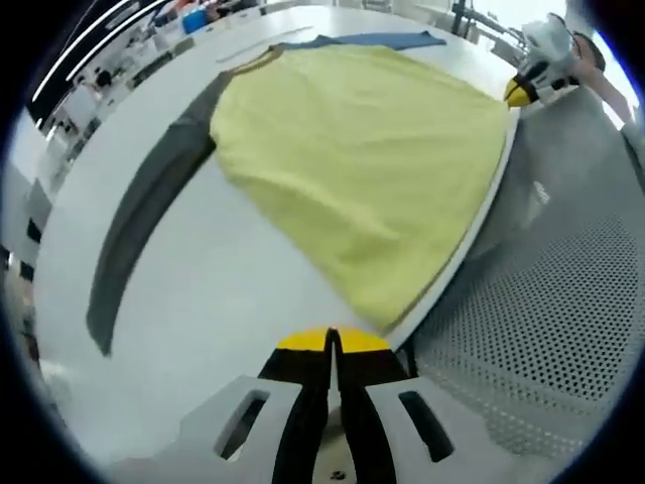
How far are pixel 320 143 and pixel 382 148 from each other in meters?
0.057

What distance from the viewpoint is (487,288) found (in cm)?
13.7

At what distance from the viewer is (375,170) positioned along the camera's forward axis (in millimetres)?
171

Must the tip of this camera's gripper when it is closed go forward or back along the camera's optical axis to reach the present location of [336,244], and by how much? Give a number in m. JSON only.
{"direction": "forward", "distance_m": 0.024}

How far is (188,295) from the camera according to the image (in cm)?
14.1

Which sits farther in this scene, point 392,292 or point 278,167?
point 278,167

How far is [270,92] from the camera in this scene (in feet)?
0.751

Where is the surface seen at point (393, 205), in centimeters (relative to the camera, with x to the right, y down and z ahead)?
(4.8, -2.4, 15.9)

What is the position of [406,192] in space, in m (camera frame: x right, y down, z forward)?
(0.061, -0.036, 0.163)

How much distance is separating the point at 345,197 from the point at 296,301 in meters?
0.085

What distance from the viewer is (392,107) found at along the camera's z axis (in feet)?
0.670

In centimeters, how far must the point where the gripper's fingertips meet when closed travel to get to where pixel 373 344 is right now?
4.2

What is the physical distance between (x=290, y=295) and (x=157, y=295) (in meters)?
0.131

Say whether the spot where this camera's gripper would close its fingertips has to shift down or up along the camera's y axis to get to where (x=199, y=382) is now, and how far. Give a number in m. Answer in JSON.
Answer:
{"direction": "down", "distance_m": 0.065}

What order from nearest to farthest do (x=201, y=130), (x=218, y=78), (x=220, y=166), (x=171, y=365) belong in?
(x=171, y=365) < (x=220, y=166) < (x=201, y=130) < (x=218, y=78)

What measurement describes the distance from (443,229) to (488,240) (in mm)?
54

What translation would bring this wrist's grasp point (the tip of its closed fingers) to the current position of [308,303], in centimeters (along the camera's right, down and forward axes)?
(-1.2, -0.7, 1.3)

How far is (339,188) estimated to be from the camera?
0.166 meters

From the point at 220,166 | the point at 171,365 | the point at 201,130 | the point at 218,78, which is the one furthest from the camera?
the point at 218,78

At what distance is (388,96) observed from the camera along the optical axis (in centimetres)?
21.3

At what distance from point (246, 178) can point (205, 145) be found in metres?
0.092

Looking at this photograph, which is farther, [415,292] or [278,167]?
[278,167]

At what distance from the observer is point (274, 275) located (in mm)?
145

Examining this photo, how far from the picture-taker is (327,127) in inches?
7.63

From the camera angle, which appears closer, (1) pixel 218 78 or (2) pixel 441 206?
(2) pixel 441 206

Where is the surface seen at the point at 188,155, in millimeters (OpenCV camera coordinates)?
(-166, -95, 196)

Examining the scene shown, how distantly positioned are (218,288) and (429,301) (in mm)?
154
